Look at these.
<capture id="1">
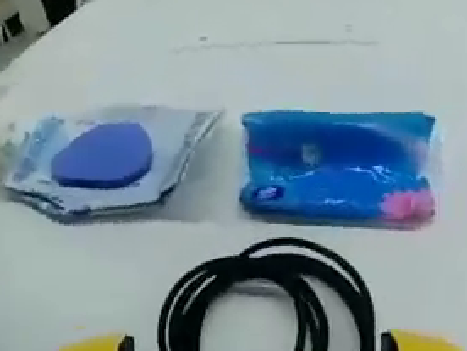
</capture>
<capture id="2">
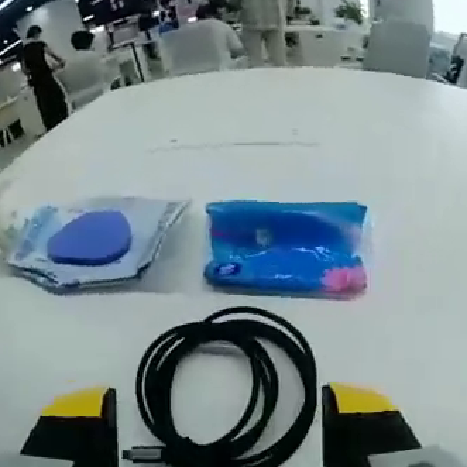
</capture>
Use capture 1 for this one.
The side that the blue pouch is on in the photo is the left.
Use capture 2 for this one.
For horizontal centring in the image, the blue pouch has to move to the right.
